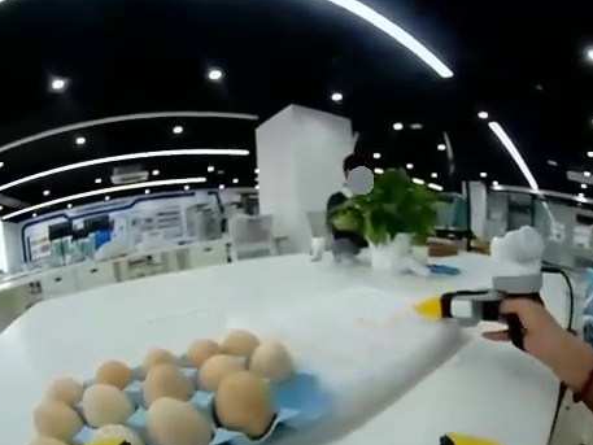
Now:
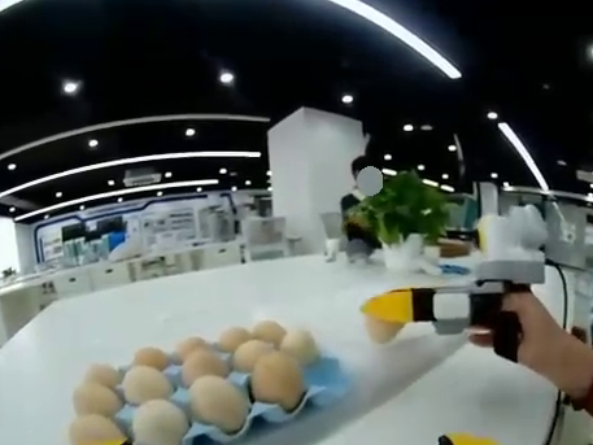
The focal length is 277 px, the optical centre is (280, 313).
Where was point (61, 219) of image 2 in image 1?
[48, 218]
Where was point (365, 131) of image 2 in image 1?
[354, 129]
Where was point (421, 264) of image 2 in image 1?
[409, 264]
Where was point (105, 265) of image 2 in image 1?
[91, 264]
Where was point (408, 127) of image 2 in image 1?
[397, 126]
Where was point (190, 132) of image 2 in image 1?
[177, 130]
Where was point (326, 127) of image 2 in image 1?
[315, 125]
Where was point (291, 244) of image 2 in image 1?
[277, 243]
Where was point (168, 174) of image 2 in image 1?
[155, 172]
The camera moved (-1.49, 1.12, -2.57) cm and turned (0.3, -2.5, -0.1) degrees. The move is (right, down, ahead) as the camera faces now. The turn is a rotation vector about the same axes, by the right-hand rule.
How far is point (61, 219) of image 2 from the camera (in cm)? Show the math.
Match in image 1: (48, 218)
Lens distortion: too large to triangulate
Depth ≈ 447.1 cm
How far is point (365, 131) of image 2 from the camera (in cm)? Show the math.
Match in image 1: (354, 129)
Lens distortion: too large to triangulate
Depth ≈ 354.0 cm
